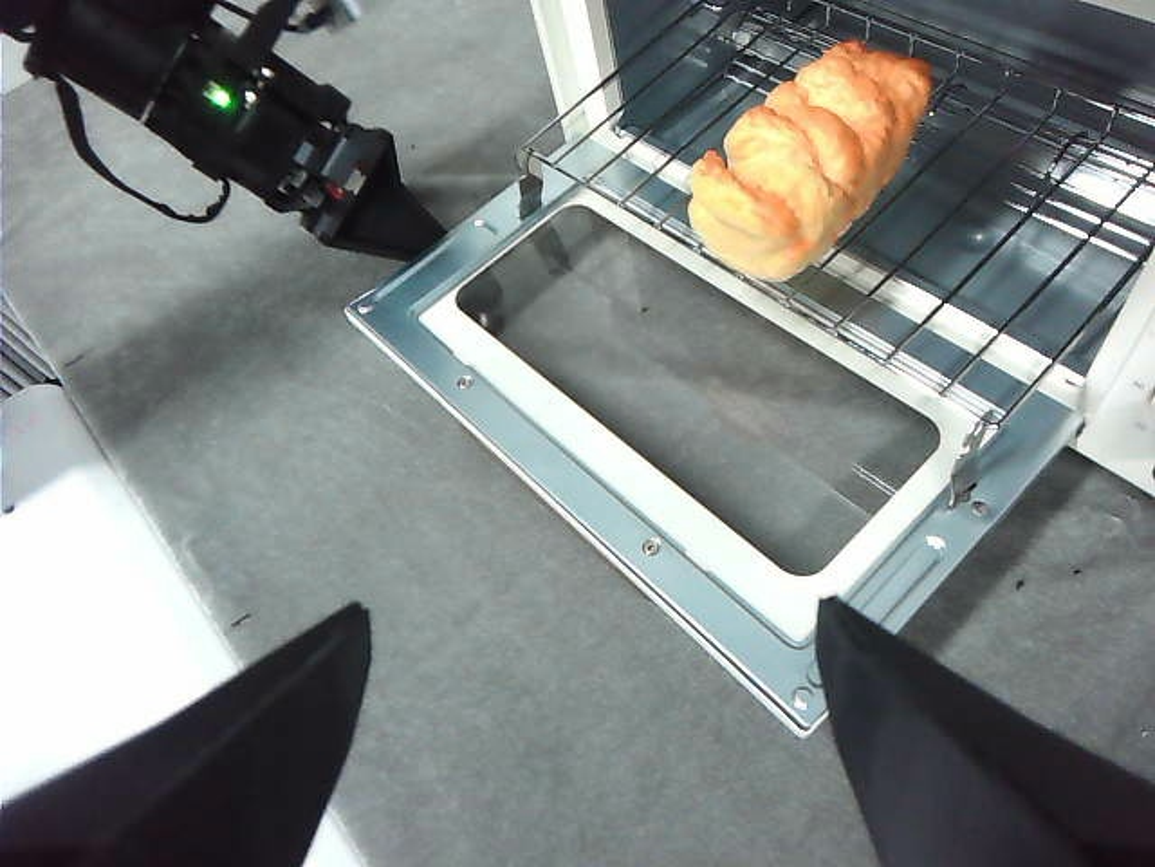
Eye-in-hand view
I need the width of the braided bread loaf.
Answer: Maybe 55 millimeters.
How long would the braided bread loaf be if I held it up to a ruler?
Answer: Around 104 millimeters long.
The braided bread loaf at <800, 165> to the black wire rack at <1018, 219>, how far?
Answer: Somewhere around 159 millimeters.
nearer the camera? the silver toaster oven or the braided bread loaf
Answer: The braided bread loaf, by the look of it.
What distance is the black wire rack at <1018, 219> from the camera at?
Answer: Around 387 millimeters.
